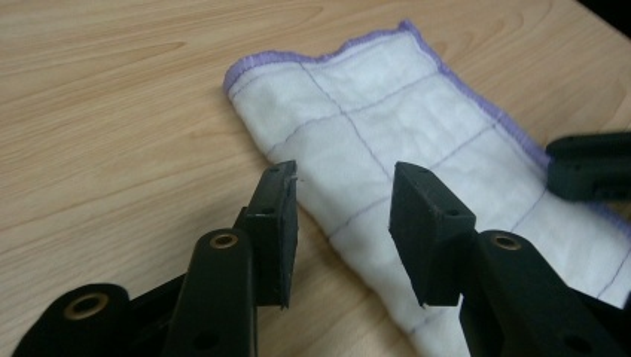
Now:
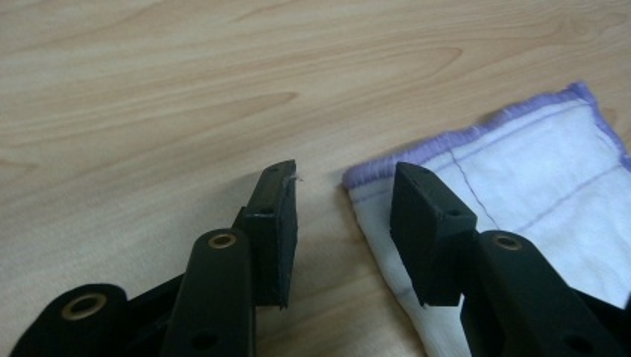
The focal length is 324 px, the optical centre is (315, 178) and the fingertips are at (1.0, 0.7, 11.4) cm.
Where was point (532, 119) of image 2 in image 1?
[367, 45]
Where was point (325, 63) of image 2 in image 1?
[207, 21]
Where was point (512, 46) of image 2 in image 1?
[364, 4]
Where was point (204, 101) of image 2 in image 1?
[108, 51]
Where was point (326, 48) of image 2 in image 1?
[208, 11]
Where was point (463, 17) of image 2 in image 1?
out of view
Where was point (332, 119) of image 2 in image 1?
[213, 58]
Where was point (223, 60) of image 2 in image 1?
[122, 22]
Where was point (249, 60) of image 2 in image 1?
[143, 22]
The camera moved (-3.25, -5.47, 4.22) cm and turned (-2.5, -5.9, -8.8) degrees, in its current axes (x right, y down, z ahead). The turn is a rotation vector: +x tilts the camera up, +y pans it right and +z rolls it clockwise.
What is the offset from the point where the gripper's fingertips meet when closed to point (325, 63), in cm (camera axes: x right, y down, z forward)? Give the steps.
Same point in image 1: (207, 21)
Lens distortion: small
Corrected for the turn = (207, 21) rotated by (2.5, 5.9, 8.8) degrees = (267, -5)
Disparity in y = -5 - 63 = -68 px
Pixels from centre = -5 - 178 = -183 px
Depth = (focal length · move down - pixels from centre · move ahead) / disparity = (324 · (-5.47) - (-183) · 4.22) / (-68) = (-1772.28 - (-772.26)) / (-68) = -1000.02 / (-68) = 14.7 cm
Right of the camera = (x - centre x) · depth / focal length = (325 - 315) · 14.7 / 324 = 0.5 cm
Down from the camera = (y - centre y) · depth / focal length = (63 - 178) · 14.7 / 324 = -5.2 cm
Offset = (right, down, depth) - fingertips = (0.5, -5.2, 14.7) - (1.0, 0.7, 11.4) = (-0.5, -5.9, 3.3) cm
Would the fingertips close on that exact spot? no
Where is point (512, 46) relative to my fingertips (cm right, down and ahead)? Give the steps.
Same point in image 1: (364, 4)
Lens distortion: small
Corrected for the turn = (364, 4) rotated by (2.5, 5.9, 8.8) degrees = (429, -7)
Disparity in x = 429 - 512 = -83 px
Pixels from centre = 429 - 315 = 114 px
Depth = (focal length · move right - pixels from centre · move ahead) / disparity = (324 · (-3.25) - 114 · 4.22) / (-83) = (-1053 - 481.08) / (-83) = -1534.08 / (-83) = 18.5 cm
Right of the camera ≈ 11.4 cm
Down from the camera ≈ -7.6 cm
Offset = (right, down, depth) - fingertips = (11.4, -7.6, 18.5) - (1.0, 0.7, 11.4) = (10.4, -8.3, 7.1) cm
Would the fingertips close on that exact spot? no
